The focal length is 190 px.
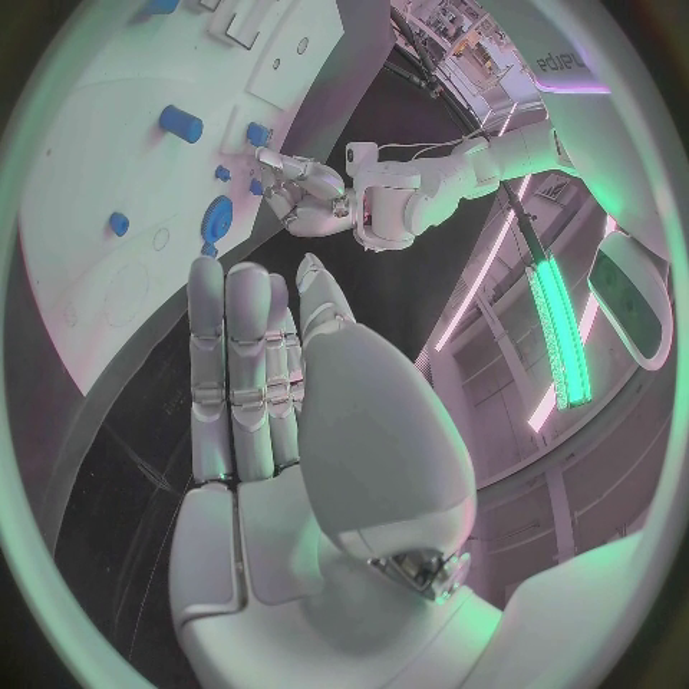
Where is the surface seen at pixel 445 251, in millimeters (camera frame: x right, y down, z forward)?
(738, -506, 1148)

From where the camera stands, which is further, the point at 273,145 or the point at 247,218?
the point at 247,218

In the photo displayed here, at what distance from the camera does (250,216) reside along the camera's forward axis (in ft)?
1.139

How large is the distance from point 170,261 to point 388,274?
1.173 m

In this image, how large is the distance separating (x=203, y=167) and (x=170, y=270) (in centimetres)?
11.4

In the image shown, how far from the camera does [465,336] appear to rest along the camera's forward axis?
2.607 meters

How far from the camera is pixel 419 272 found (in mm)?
1186

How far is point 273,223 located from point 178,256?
37.1cm

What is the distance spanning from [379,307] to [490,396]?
2.130 m

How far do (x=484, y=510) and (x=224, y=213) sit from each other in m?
2.315

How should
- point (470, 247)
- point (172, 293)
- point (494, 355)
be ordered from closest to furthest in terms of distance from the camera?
1. point (172, 293)
2. point (470, 247)
3. point (494, 355)

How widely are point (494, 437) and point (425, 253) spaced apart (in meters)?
2.185

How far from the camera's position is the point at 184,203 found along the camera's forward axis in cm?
15.7

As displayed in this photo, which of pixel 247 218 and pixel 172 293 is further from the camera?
pixel 247 218

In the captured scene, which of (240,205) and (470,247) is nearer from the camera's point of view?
(240,205)

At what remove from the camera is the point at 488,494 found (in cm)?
126.5

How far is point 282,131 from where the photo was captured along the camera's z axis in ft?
0.805

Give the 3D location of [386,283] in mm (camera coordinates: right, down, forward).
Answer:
(317, -315, 1207)

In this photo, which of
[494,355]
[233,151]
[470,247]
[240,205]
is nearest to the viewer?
[233,151]

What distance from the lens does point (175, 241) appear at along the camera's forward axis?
17.7cm

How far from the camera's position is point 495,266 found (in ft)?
8.662

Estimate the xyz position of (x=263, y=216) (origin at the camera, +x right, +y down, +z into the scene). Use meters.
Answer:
(-0.183, -0.252, 0.414)

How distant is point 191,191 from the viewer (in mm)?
158
